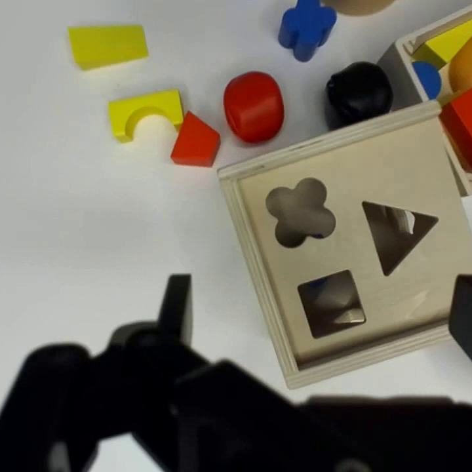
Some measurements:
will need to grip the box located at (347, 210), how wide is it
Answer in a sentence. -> It measures about 0.137 metres.
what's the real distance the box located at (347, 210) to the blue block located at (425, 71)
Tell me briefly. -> Close to 0.177 metres.
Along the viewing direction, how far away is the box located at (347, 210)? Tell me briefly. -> 0.296 metres, roughly.
